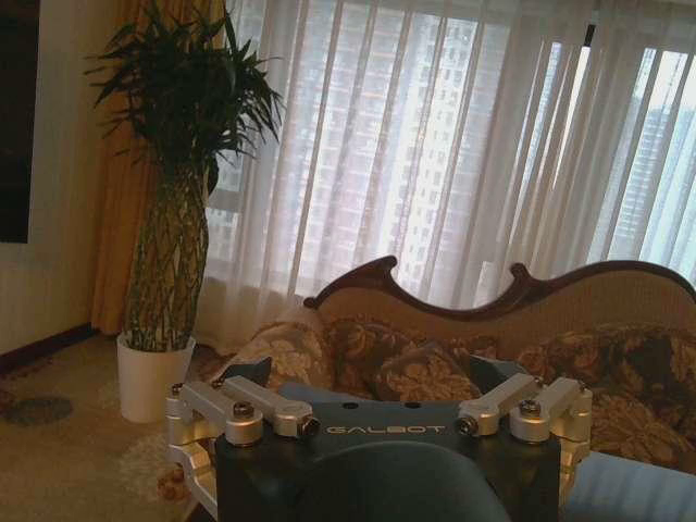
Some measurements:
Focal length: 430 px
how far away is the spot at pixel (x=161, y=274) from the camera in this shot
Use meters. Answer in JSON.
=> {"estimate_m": 1.8}
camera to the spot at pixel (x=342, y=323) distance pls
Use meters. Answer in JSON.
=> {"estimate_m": 1.7}
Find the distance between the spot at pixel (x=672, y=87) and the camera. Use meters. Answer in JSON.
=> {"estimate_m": 2.3}
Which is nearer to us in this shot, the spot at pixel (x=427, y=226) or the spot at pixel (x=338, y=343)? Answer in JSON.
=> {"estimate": "spot at pixel (x=338, y=343)"}
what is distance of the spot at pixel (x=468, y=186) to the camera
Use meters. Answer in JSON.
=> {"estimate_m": 2.4}
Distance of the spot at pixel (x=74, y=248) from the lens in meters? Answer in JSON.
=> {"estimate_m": 2.4}
